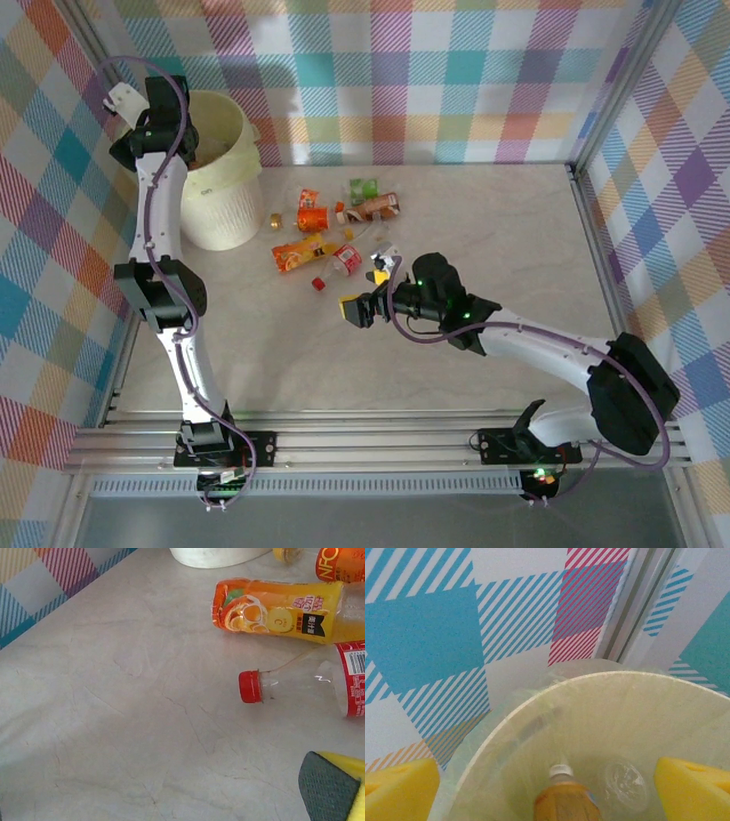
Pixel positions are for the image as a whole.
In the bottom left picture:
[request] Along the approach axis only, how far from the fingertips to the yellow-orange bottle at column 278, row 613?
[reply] around 227 millimeters
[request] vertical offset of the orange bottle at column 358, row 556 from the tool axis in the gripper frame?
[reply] 26 millimeters up
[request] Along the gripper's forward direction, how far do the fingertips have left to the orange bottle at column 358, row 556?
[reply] around 254 millimeters
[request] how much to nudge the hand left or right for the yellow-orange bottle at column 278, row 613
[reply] 133 millimeters right
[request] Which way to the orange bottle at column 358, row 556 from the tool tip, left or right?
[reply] right
